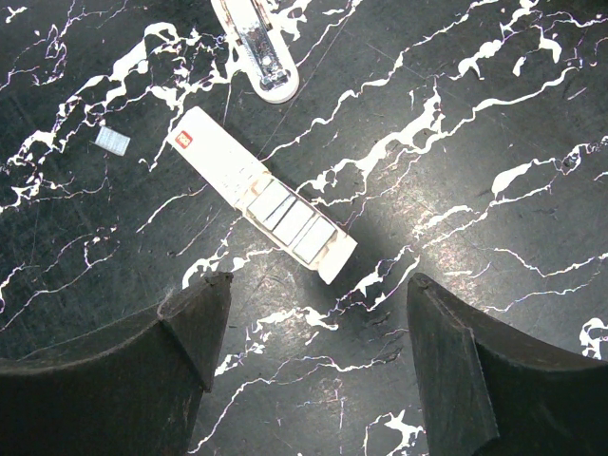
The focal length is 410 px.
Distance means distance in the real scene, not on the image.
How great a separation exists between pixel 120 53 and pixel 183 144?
0.083 meters

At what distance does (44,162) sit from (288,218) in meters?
0.164

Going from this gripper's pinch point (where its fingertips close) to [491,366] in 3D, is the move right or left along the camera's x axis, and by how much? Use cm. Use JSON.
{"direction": "right", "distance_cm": 2.8}

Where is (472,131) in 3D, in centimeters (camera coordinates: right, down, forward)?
(9.8, -5.6, 23.1)

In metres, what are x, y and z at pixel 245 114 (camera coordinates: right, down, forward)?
(-0.035, -0.068, 0.253)

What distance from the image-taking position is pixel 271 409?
25.3 cm

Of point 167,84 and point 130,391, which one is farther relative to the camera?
point 167,84

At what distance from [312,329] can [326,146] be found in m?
0.109

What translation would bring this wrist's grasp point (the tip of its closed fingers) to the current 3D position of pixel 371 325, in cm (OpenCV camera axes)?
(3.6, 3.9, 9.3)

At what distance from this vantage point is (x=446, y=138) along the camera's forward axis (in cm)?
23.4

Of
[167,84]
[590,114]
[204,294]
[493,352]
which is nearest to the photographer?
[493,352]

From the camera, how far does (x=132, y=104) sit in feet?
0.868

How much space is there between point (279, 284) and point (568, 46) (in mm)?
216

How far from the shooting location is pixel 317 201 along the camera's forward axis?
0.809ft

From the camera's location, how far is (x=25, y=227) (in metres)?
0.278

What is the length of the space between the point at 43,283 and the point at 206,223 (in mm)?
116

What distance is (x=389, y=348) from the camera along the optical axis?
24.0cm

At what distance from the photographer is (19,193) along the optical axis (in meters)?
0.278

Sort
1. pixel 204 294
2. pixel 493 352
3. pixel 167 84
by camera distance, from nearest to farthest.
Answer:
pixel 493 352 → pixel 204 294 → pixel 167 84

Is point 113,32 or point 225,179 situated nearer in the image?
point 225,179

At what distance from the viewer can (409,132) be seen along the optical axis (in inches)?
9.33

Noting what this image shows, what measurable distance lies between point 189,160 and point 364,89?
0.356 feet

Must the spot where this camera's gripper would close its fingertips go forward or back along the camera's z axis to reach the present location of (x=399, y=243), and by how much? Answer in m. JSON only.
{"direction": "forward", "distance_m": 0.090}

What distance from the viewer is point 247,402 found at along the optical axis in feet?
0.837

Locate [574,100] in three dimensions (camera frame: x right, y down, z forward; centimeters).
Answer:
(15.4, -7.3, 22.1)

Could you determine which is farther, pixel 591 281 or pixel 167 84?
pixel 167 84

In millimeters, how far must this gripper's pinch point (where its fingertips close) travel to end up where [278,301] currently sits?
107
